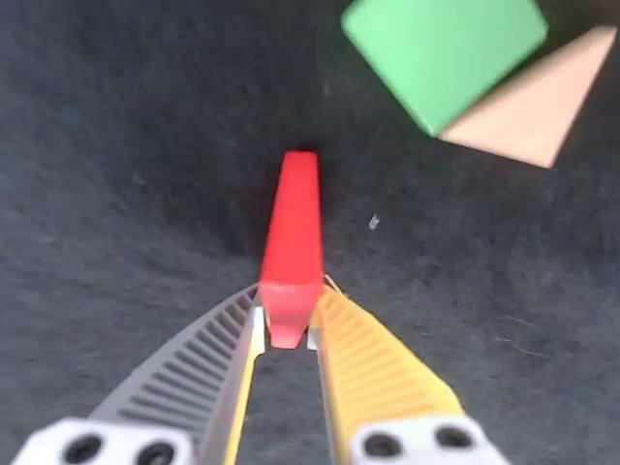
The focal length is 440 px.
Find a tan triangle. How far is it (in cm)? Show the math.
Position in the image: (527, 102)
Edge pixels: (520, 73), (566, 138)
Apparent size = √((566 − 520)² + (138 − 73)²) = 80 px
True size ≈ 2.2 cm
Depth = focal length × true size ÷ apparent size = 440 × 2.2 ÷ 80 = 12.1 cm
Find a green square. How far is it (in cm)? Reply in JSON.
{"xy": [444, 49], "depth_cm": 10.0}
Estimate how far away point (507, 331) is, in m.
0.15
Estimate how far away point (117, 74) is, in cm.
10.3
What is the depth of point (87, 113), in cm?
10.6
